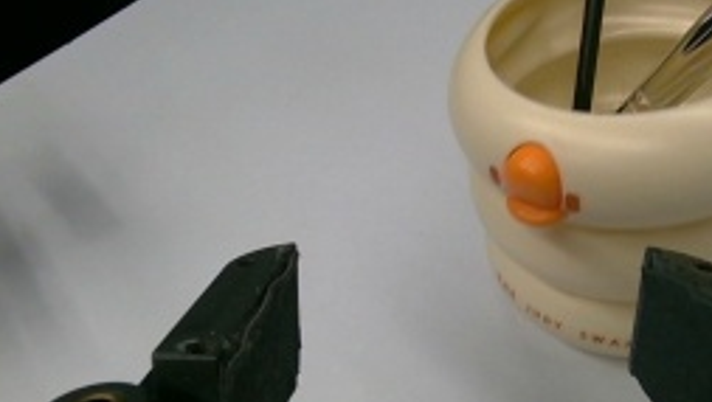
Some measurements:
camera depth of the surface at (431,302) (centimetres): 24
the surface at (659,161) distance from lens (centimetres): 13
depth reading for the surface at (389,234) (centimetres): 27
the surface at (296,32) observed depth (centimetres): 44
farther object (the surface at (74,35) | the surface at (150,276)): surface at (74,35)
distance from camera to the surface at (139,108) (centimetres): 44
